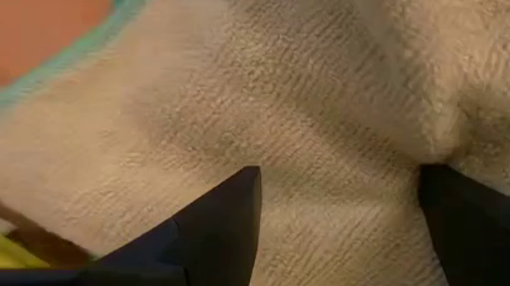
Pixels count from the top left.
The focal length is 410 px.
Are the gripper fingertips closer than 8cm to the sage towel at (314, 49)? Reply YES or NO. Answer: YES
